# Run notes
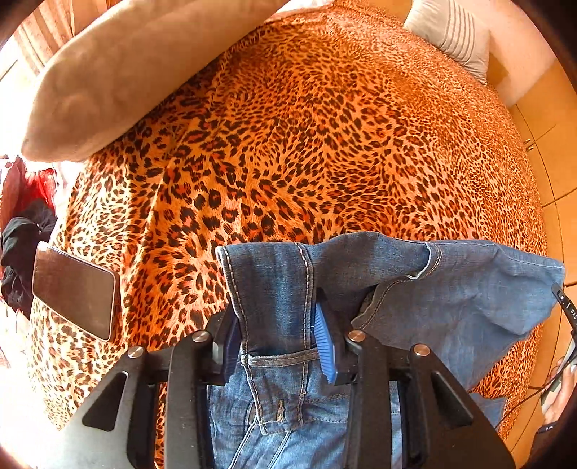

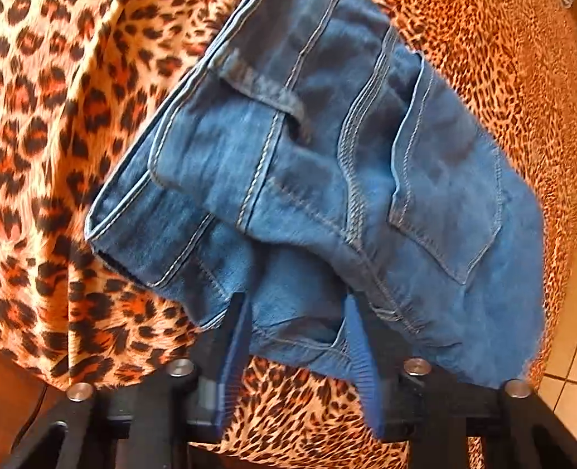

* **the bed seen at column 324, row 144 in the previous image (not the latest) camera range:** 22 centimeters
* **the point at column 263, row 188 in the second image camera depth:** 16 centimeters
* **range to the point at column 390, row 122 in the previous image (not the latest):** 25 centimeters
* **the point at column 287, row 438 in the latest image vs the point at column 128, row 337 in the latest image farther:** the point at column 287, row 438 in the latest image
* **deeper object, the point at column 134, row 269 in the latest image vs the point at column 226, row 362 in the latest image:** the point at column 134, row 269 in the latest image
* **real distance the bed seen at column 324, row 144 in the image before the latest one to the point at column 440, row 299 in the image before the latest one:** 20 centimeters
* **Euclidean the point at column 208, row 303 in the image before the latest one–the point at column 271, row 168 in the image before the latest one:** 13 centimeters
